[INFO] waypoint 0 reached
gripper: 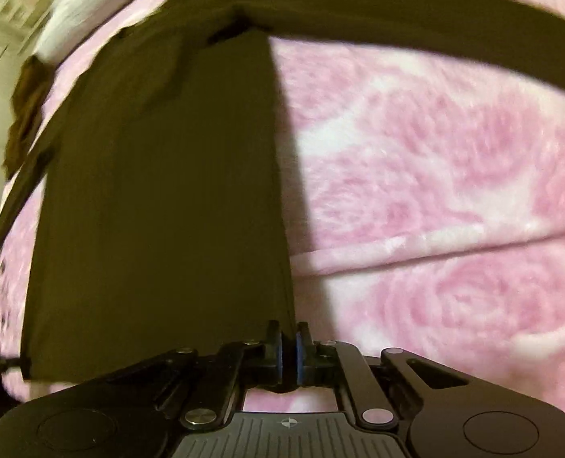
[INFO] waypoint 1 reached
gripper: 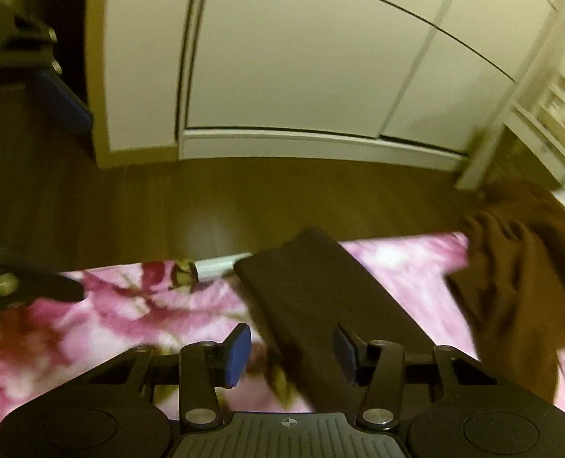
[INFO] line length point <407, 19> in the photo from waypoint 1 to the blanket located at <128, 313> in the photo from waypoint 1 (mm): 1219
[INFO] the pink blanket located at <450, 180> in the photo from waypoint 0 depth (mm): 196
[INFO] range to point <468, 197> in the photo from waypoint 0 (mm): 188
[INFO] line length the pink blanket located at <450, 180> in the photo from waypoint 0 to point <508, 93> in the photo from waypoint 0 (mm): 109
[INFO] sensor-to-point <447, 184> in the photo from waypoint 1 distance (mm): 1542
